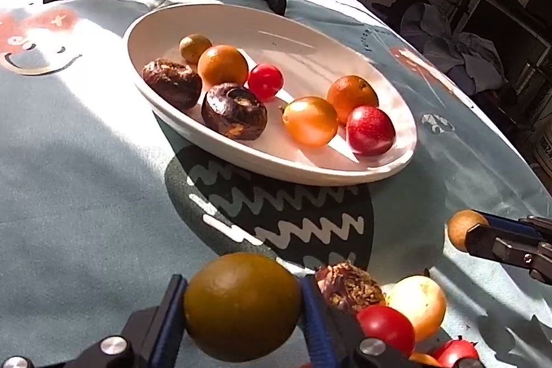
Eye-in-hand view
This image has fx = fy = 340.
Considering only the image's vertical axis, to reach the oval white plate near column 297, row 171, which way does the olive-brown fruit near column 242, row 314 need to move?
Answer: up
Is the olive-brown fruit near column 242, row 314 farther from the camera than the oval white plate near column 297, row 171? Answer farther if so, closer if not.
Answer: closer
Is the olive-brown fruit near column 242, row 314 narrow enough to fit in the gripper, which opens to 1.7 centimetres?
Answer: nope
